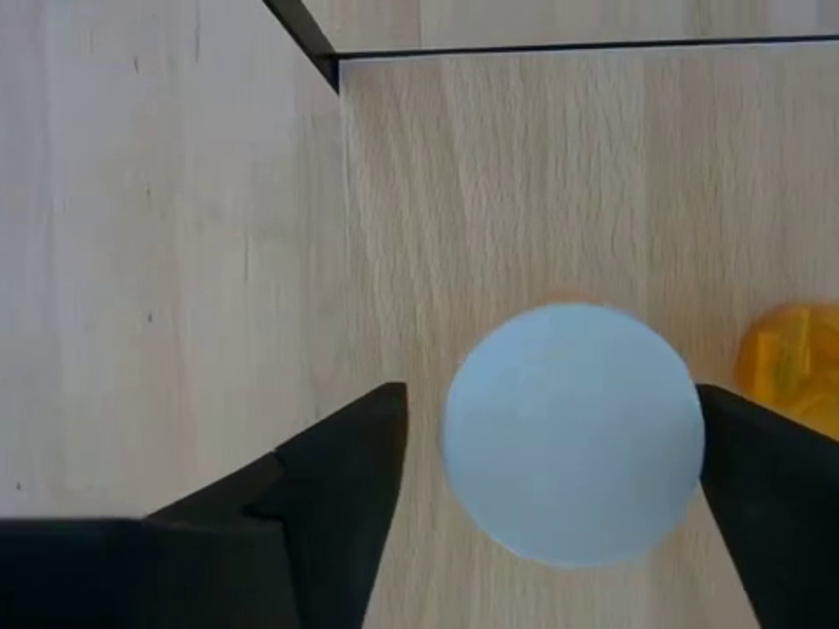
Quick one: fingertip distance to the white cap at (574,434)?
About 22 millimeters from the white cap at (574,434).
